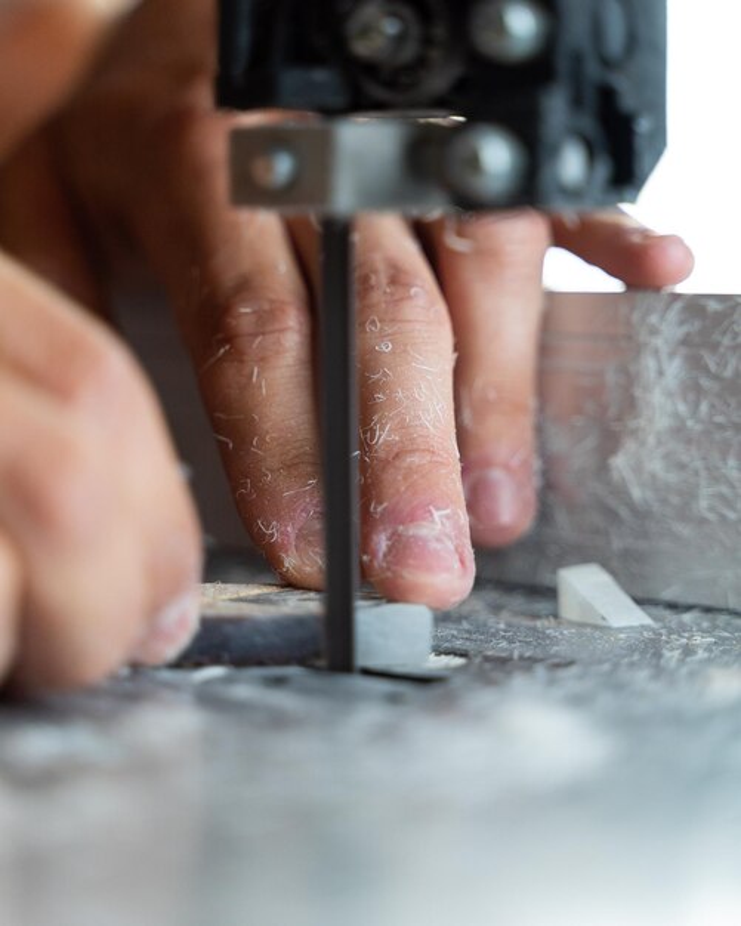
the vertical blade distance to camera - 30 cm.
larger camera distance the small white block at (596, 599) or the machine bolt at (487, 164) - The small white block.
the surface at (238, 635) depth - 31 cm.
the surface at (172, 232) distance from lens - 48 cm.
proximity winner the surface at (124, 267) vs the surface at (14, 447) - The surface at (14, 447).
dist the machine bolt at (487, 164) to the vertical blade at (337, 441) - 5 cm.
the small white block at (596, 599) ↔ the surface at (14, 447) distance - 16 cm.
